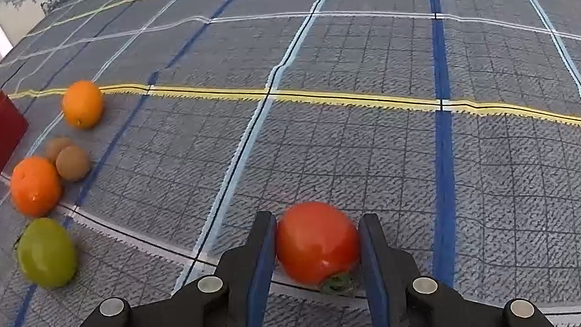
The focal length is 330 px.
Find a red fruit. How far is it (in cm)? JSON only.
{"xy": [317, 242], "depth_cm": 10.7}
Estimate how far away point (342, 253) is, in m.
0.11
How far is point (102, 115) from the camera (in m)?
0.23
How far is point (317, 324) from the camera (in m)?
0.11
